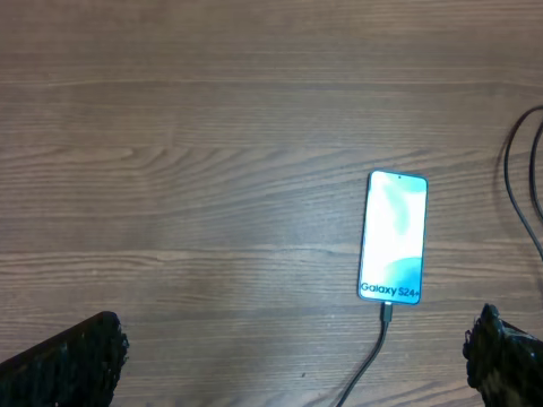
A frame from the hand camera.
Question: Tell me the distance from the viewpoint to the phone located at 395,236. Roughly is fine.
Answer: around 43 centimeters

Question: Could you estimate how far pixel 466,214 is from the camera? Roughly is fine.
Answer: around 45 centimeters

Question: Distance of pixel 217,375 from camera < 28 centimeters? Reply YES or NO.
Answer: NO

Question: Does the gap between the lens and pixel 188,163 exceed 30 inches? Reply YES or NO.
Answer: NO

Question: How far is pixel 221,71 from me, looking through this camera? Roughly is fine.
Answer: around 48 centimeters

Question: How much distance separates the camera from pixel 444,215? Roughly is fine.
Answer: around 45 centimeters

